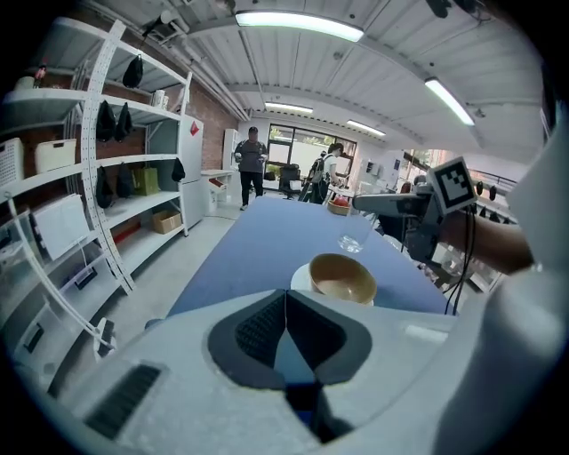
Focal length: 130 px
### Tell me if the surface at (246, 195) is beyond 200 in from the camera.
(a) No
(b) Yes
(a) No

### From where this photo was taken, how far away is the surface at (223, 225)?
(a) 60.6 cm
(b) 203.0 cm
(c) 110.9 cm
(b) 203.0 cm

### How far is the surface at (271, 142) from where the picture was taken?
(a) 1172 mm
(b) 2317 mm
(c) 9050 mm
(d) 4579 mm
(d) 4579 mm

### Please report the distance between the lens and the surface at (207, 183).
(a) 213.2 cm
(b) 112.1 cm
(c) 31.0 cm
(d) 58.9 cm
(a) 213.2 cm

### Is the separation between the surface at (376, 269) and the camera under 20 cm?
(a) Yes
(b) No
(b) No

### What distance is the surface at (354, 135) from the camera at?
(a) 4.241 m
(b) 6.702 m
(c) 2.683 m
(a) 4.241 m

